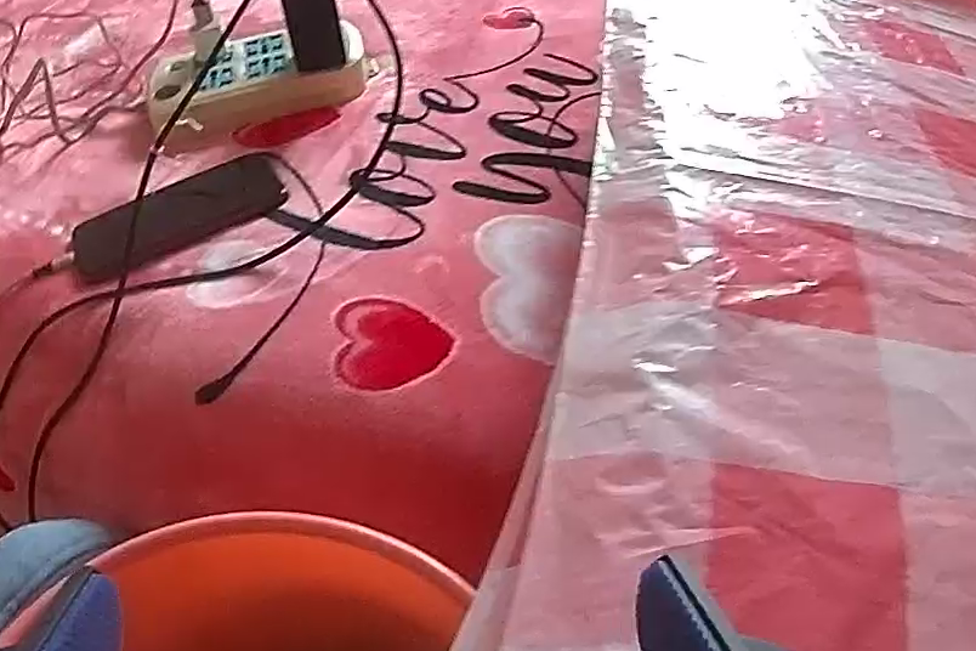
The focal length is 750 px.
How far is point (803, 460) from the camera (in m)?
0.17
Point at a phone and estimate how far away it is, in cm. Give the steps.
Location: (243, 190)
Endpoints: (72, 260), (277, 174)
Span in pixels = √((277 - 72)² + (260 - 174)²) = 222 px
Actual span ≈ 14.0 cm
Depth = focal length × actual span / span in pixels = 750 × 14.0 / 222 = 47.3 cm
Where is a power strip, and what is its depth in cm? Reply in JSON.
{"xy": [250, 85], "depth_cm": 51.1}
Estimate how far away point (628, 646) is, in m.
0.15
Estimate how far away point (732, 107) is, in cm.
28.2
